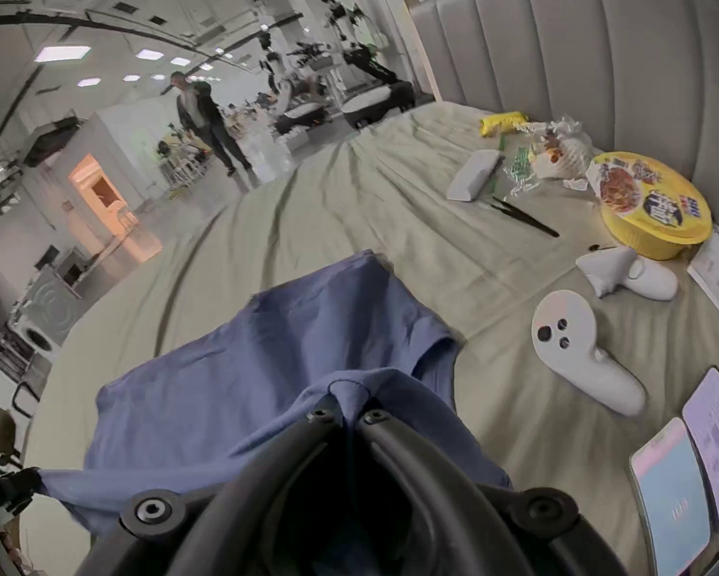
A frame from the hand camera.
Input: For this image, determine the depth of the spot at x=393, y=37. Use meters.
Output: 2.318 meters
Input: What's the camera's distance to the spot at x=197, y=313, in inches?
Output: 17.7 inches
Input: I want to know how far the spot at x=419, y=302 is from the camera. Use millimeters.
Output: 302 millimeters
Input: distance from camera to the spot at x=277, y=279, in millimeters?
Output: 426 millimeters
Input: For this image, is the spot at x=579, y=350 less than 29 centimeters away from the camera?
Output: yep
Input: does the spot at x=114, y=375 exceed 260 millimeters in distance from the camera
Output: yep
